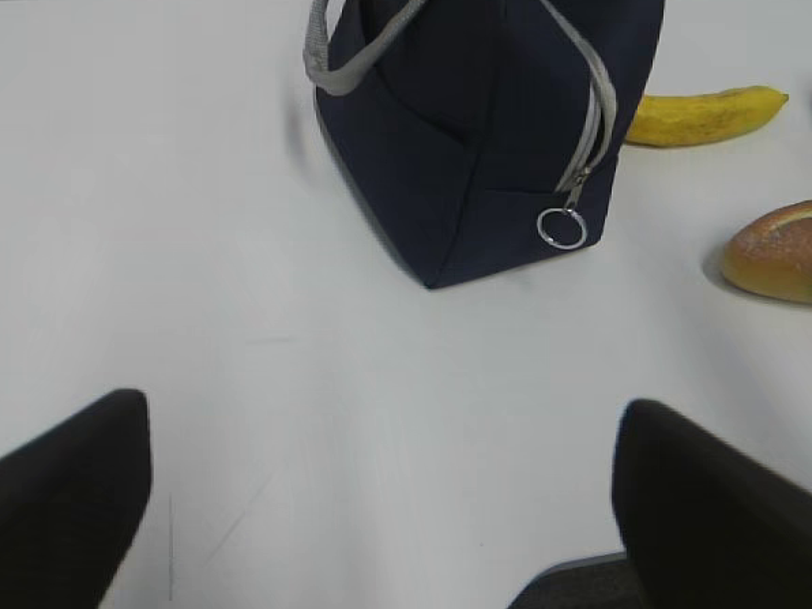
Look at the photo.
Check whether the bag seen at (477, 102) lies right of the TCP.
Yes

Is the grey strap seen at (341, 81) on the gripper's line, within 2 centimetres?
No

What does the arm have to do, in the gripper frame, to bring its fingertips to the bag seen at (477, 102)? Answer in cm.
right by 5.0, up by 3.5 and forward by 26.8

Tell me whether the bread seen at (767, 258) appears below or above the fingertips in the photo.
Above

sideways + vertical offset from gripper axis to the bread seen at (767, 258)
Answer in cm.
right by 25.1 and down by 7.0

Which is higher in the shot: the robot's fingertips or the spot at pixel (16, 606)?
The robot's fingertips

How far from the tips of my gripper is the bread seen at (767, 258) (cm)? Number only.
41.1

